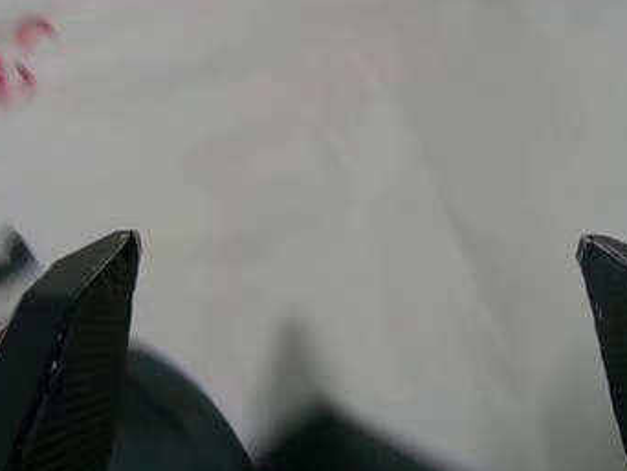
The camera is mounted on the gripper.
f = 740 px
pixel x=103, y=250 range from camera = 4 in
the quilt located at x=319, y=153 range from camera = 8 in
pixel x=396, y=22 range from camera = 9 in
